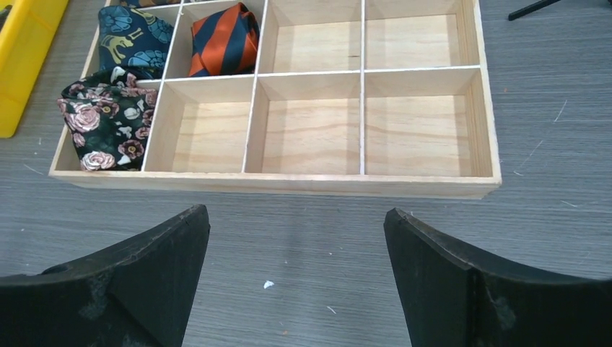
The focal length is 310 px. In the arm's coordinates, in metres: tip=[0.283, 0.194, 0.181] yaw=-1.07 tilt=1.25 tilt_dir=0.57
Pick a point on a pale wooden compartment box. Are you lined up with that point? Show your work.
Pale wooden compartment box: pixel (398, 126)
Where the gripper would land, going straight down: (331, 257)
Error right in the picture ~ 0.077 m
Error up in the picture ~ 0.132 m
Picture right, in the arm's axes = (cos(yaw), sin(yaw)) = (cos(-1.07), sin(-1.07)) = (0.480, -0.877)
Picture up, in the arm's axes = (-sin(yaw), cos(yaw)) = (0.877, 0.480)
Move = error right * picture right + error up * picture up = 0.077 * (0.480, -0.877) + 0.132 * (0.877, 0.480) = (0.153, -0.004) m
Target = tip + move = (0.283, 0.194) + (0.153, -0.004) = (0.436, 0.190) m
Distance to move = sqrt(0.153**2 + (-0.004)**2) = 0.153 m
Lined up (within 0.02 m)? 0.153 >= 0.02, so no
